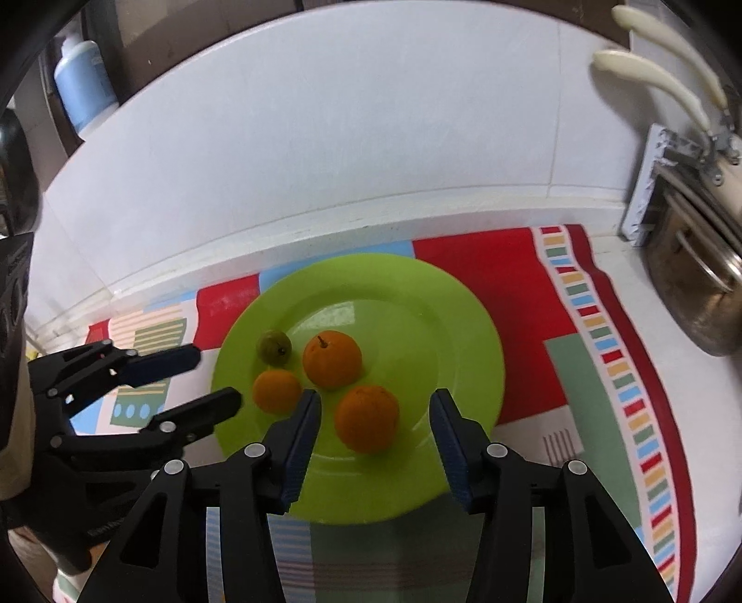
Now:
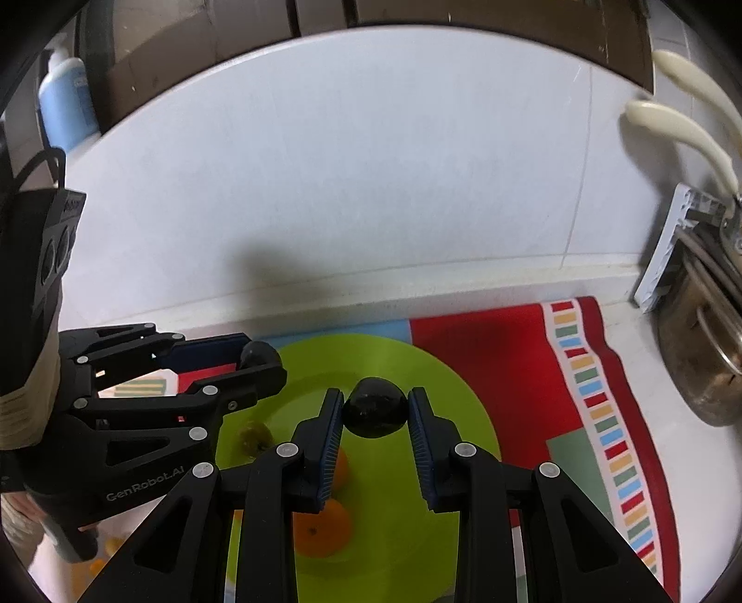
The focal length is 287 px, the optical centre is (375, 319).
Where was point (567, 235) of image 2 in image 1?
[549, 167]
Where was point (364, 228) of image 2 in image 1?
[368, 161]
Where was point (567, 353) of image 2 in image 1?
[558, 269]
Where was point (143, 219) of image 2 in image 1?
[168, 168]
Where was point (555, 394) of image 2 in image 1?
[548, 302]
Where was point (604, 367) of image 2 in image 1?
[595, 283]
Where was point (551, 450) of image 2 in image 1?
[548, 349]
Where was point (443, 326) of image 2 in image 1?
[442, 245]
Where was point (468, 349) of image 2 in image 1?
[465, 264]
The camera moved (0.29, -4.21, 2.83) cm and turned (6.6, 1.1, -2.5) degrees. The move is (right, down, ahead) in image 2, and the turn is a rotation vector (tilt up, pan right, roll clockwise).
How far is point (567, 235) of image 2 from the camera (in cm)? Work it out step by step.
In image 1: (549, 167)
Lens distortion: too large to triangulate
Estimated depth ≈ 20.6 cm
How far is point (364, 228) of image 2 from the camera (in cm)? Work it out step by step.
In image 1: (368, 161)
Lens distortion: too large to triangulate
Estimated depth ≈ 20.0 cm
